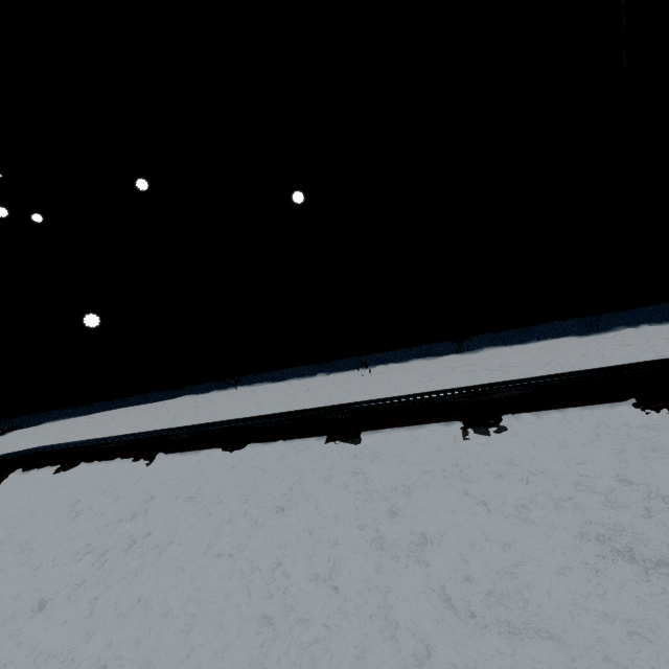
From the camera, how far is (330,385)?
3396 millimetres

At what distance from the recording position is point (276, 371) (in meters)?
4.66

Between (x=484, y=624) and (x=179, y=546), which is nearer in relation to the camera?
(x=484, y=624)

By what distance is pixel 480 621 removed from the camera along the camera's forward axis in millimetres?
1171

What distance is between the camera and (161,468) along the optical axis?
2674 mm

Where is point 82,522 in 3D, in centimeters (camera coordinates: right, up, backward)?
(-173, -129, -229)

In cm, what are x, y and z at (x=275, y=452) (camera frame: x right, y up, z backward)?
(-44, -87, -247)

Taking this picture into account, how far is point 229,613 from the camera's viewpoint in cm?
143

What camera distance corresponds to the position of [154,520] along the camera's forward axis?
2.12 metres

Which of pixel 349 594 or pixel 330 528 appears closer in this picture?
pixel 349 594

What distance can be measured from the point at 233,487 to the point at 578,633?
6.09 feet

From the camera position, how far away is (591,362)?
2.47m

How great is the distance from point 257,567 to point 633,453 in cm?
192

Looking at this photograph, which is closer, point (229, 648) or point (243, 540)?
point (229, 648)

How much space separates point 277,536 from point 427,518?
774 millimetres

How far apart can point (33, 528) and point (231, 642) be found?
6.87ft

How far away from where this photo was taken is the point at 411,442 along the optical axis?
2139 millimetres

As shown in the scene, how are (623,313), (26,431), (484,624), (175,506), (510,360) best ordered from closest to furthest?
1. (484,624)
2. (175,506)
3. (510,360)
4. (623,313)
5. (26,431)

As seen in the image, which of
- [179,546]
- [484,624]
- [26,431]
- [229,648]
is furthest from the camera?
[26,431]

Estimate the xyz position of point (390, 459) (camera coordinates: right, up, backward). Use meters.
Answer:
(0.34, -0.77, -2.06)

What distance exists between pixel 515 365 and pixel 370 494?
1686mm

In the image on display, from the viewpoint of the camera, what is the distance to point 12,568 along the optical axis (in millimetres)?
2059

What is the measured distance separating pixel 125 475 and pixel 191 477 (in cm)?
71
